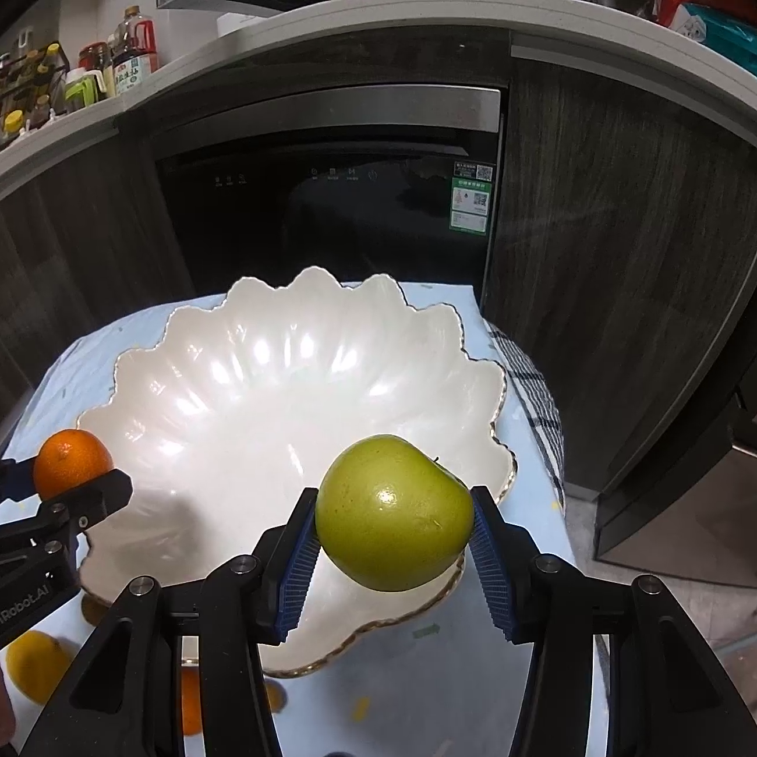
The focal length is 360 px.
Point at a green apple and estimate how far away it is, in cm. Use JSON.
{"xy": [393, 519], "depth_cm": 8.6}
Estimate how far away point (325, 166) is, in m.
0.38
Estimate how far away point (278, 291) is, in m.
0.28
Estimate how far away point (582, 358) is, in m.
0.43
